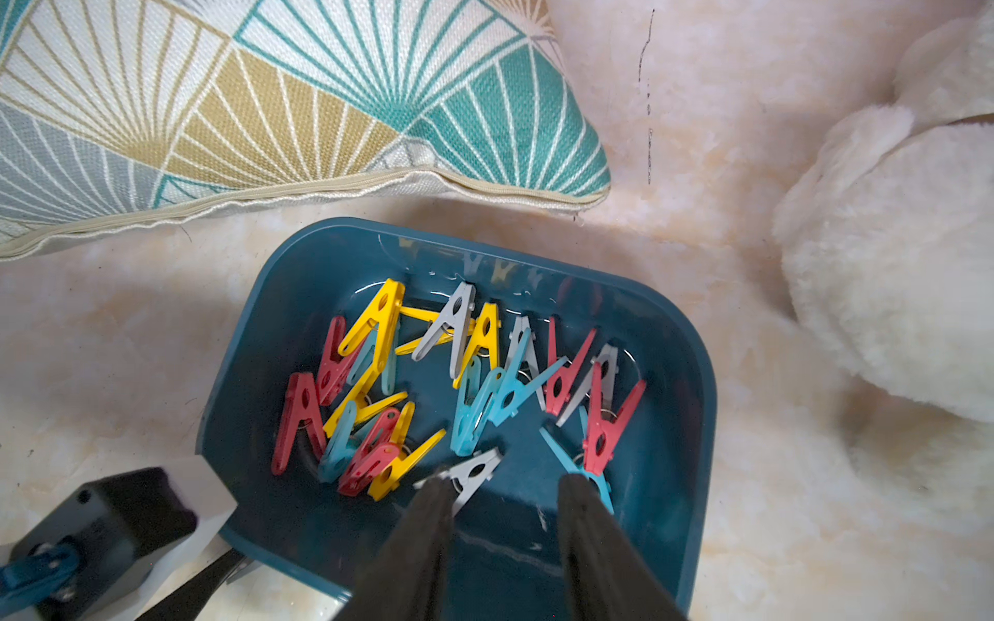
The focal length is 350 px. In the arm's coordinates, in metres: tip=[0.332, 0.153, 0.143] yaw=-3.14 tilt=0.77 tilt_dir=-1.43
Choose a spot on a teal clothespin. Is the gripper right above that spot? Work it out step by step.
Teal clothespin: pixel (560, 454)
Spot straight below the gripper: (528, 457)
Gap right in the image: about 0.020 m
Gap up in the image: about 0.003 m
Image right, in the arm's axes = (cos(yaw), sin(yaw)) = (cos(-3.14), sin(-3.14)) = (-1.000, -0.002)
Image up, in the arm's axes = (-sin(yaw), cos(yaw)) = (0.002, -1.000)
Move = gap right * image right + gap up * image up = 0.020 * (-1.000, -0.002) + 0.003 * (0.002, -1.000) = (-0.020, -0.003) m
New position = tip + move = (0.332, 0.153) + (-0.020, -0.003) = (0.312, 0.150) m
Distance to move = sqrt((-0.020)^2 + (-0.003)^2) = 0.02022 m
Lined up (within 0.02 m)? 0.02022 >= 0.02, so no
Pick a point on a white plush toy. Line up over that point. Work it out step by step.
White plush toy: pixel (885, 218)
Spot straight below the gripper: (528, 457)
Gap right in the image: about 0.148 m
Gap up in the image: about 0.093 m
Image right, in the arm's axes = (cos(yaw), sin(yaw)) = (cos(-3.14), sin(-3.14)) = (-1.000, -0.002)
Image up, in the arm's axes = (-sin(yaw), cos(yaw)) = (0.002, -1.000)
Move = gap right * image right + gap up * image up = 0.148 * (-1.000, -0.002) + 0.093 * (0.002, -1.000) = (-0.148, -0.093) m
New position = tip + move = (0.332, 0.153) + (-0.148, -0.093) = (0.184, 0.060) m
Distance to move = sqrt((-0.148)^2 + (-0.093)^2) = 0.175 m
Lined up already (within 0.02 m)? 0.175 >= 0.02, so no
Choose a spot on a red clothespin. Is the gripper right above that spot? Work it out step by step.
Red clothespin: pixel (302, 410)
Spot straight below the gripper: (528, 457)
Gap right in the image: about -0.143 m
Gap up in the image: about 0.025 m
Image right, in the arm's axes = (cos(yaw), sin(yaw)) = (cos(-3.14), sin(-3.14)) = (-1.000, -0.002)
Image up, in the arm's axes = (-sin(yaw), cos(yaw)) = (0.002, -1.000)
Move = gap right * image right + gap up * image up = -0.143 * (-1.000, -0.002) + 0.025 * (0.002, -1.000) = (0.143, -0.025) m
New position = tip + move = (0.332, 0.153) + (0.143, -0.025) = (0.475, 0.128) m
Distance to move = sqrt(0.143^2 + (-0.025)^2) = 0.145 m
Lined up (within 0.02 m)? 0.145 >= 0.02, so no
